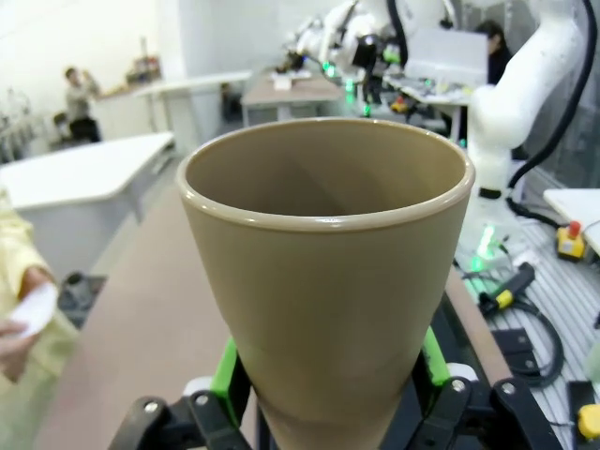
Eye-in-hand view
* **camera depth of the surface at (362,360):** 8.1 cm
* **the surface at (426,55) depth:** 190.9 cm
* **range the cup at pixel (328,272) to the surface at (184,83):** 340.0 cm
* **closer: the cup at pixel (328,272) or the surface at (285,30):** the cup at pixel (328,272)
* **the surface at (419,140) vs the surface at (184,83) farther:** the surface at (184,83)
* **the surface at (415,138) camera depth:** 10.2 cm
